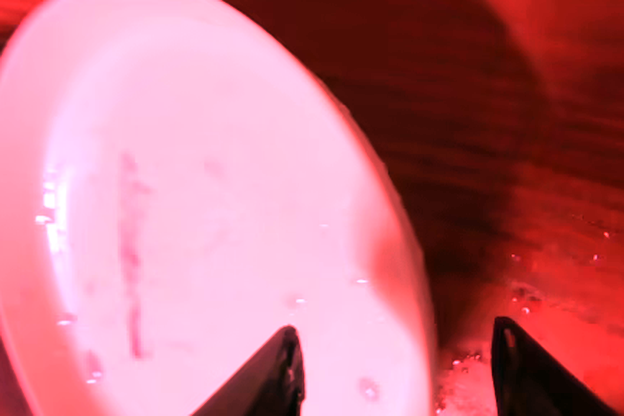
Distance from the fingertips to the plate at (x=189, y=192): 10.0 cm.
